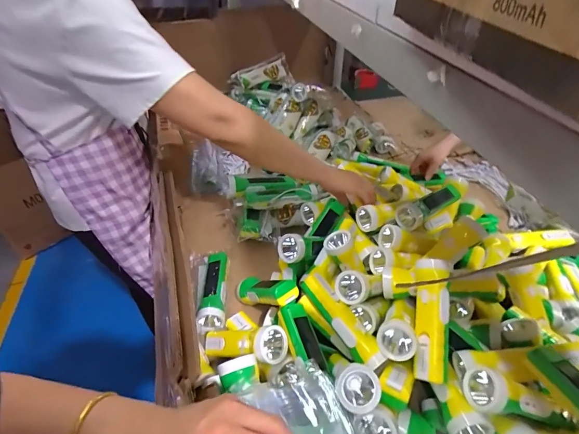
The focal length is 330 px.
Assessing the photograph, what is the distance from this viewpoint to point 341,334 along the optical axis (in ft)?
1.634

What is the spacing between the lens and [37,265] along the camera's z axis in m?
1.565

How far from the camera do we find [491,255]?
641 mm

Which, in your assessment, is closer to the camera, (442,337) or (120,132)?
(442,337)

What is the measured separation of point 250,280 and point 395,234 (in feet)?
0.959

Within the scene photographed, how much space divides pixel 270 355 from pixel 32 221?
1.517 meters

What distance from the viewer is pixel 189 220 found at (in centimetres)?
83.7

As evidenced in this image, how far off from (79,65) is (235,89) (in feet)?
2.355

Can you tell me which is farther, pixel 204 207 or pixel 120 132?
pixel 204 207

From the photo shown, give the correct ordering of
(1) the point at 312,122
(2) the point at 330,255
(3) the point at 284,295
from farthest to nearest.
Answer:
(1) the point at 312,122, (2) the point at 330,255, (3) the point at 284,295

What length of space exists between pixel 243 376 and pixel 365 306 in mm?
215

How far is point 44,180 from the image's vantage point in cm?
63.6

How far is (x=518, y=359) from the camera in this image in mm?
441

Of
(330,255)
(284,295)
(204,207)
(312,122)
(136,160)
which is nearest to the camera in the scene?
(284,295)

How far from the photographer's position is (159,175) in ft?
2.358

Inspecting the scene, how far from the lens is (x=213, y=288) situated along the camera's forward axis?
2.090 feet

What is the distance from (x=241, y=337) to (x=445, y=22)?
460 mm

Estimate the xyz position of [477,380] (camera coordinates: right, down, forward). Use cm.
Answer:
(23.9, 20.8, 41.6)

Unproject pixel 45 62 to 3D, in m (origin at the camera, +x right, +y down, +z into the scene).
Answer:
(-0.359, -0.228, 0.482)

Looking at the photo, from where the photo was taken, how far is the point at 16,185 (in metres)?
1.384

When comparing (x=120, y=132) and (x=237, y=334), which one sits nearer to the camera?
(x=237, y=334)

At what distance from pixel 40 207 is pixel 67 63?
1.266m

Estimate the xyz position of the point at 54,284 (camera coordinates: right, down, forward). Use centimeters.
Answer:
(-114.5, 33.1, 159.8)
